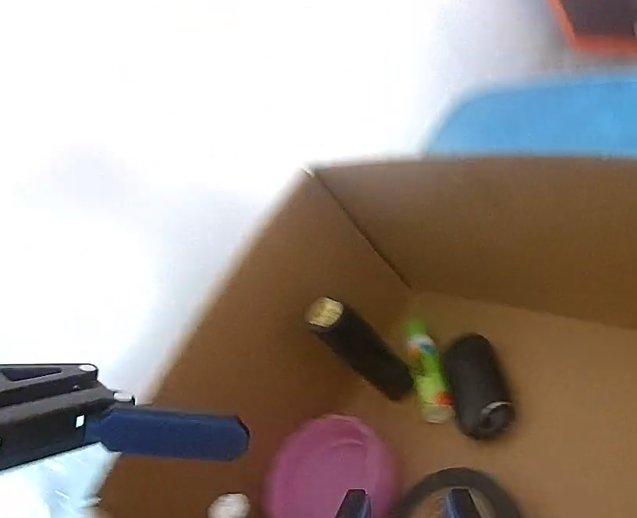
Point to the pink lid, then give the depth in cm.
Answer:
[326,473], 30.0 cm

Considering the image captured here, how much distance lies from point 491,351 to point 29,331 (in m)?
0.68

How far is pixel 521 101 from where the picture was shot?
44.0 cm

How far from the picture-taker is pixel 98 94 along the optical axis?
76.8cm

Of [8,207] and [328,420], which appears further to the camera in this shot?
[8,207]

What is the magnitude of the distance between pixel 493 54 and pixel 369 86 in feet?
1.18

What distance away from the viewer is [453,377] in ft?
0.94

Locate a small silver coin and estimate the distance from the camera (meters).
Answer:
(229, 509), 0.296 meters

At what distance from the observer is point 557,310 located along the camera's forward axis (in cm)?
28.3

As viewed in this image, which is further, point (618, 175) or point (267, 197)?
point (267, 197)

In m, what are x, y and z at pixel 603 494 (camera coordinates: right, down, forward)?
(0.119, 0.097, 0.210)

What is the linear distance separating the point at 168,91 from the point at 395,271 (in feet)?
1.98

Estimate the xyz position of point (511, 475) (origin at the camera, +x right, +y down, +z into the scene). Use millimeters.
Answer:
(88, 98, 243)

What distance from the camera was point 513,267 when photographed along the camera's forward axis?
0.28 meters

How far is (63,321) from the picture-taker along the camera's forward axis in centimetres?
78.1

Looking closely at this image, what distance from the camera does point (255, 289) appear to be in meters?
0.31

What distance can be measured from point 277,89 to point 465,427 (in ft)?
2.53

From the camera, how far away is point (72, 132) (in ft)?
2.48

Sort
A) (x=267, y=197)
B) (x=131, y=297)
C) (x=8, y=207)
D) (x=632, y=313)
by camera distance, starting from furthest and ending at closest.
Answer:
1. (x=267, y=197)
2. (x=131, y=297)
3. (x=8, y=207)
4. (x=632, y=313)
